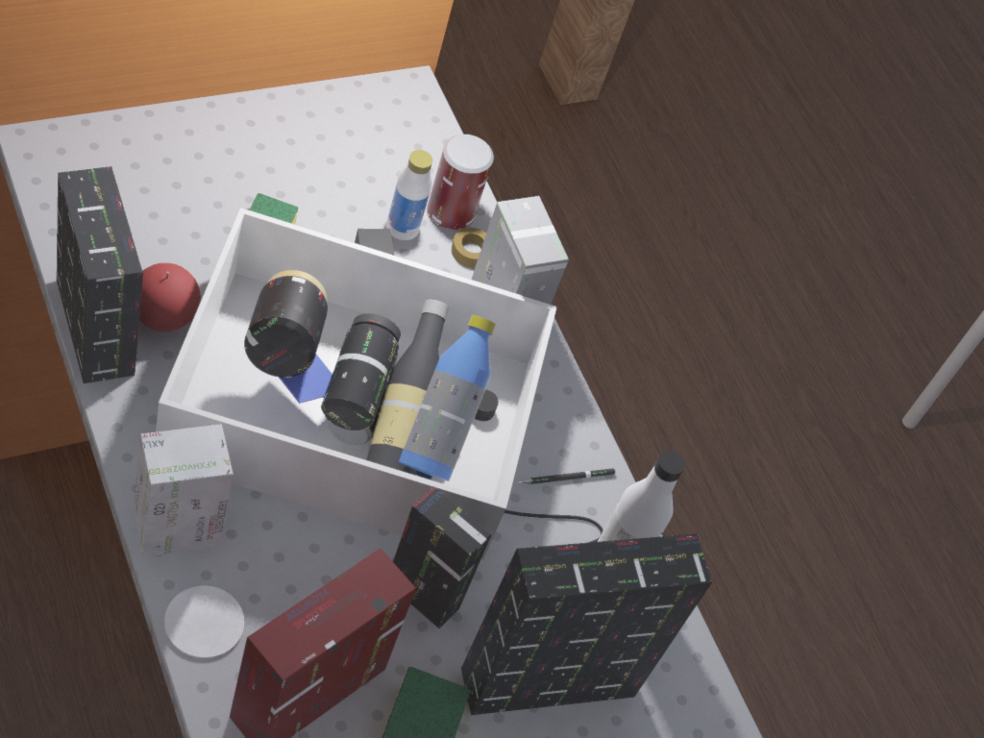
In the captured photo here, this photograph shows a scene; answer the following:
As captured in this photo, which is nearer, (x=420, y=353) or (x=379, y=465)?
(x=379, y=465)

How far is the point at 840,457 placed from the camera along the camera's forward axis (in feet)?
10.57

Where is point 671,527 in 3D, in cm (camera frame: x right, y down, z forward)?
(32.2, 28.4, 304.8)

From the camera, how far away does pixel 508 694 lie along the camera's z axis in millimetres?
1832

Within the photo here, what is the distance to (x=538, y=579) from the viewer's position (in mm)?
1654

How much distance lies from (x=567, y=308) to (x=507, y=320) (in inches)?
47.32

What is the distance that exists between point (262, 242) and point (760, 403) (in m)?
1.44

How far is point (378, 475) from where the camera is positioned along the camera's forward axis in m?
1.88

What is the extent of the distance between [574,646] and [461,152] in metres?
0.71

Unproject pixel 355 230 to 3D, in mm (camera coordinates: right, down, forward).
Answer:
(-179, -182, 2220)

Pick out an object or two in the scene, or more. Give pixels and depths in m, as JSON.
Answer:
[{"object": "pen", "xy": [569, 476], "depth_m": 2.061}, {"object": "bottle", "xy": [410, 196], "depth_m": 2.157}]

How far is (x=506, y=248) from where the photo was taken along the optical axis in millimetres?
2074

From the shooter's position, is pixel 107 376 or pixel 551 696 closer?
pixel 551 696

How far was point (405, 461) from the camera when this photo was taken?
1.91 metres

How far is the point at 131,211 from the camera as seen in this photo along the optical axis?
7.080 feet

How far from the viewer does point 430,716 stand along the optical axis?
1.82 metres

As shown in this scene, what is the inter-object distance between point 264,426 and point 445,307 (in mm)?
258

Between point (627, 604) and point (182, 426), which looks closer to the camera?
point (627, 604)
